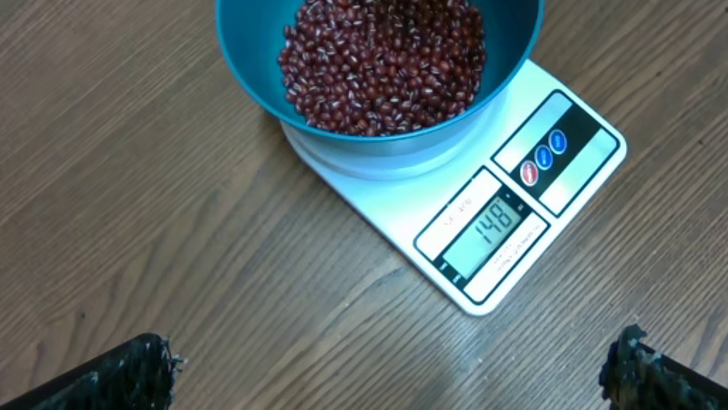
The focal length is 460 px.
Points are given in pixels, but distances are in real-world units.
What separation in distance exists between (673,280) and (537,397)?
0.111 meters

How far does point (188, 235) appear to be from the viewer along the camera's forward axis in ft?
1.038

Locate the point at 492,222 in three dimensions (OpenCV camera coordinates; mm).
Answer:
(78, 11, 274)

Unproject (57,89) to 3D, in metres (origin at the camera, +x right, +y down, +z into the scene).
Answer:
(-0.234, -0.089, 0.364)

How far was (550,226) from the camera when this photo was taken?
0.895 feet

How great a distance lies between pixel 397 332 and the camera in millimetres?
281

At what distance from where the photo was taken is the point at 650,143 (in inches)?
11.57

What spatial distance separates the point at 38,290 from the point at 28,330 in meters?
0.025

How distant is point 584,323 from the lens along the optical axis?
0.882 ft

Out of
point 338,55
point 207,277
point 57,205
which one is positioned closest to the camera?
point 338,55

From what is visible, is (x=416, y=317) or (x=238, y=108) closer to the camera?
(x=416, y=317)

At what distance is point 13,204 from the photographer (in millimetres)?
340

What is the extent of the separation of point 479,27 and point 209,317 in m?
0.249

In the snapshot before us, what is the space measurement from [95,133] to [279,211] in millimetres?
156

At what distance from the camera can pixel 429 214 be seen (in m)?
0.278

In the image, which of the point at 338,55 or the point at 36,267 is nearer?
the point at 338,55

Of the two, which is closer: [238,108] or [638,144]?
[638,144]

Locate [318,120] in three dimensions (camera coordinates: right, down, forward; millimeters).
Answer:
(-26, -49, 272)

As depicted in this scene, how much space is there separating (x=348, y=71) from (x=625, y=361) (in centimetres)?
22.3

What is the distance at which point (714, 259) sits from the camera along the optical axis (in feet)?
0.882

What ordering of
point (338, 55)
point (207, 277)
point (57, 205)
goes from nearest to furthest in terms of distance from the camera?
point (338, 55)
point (207, 277)
point (57, 205)

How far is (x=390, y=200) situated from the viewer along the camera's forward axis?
28.2cm

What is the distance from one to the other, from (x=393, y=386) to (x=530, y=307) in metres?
0.096
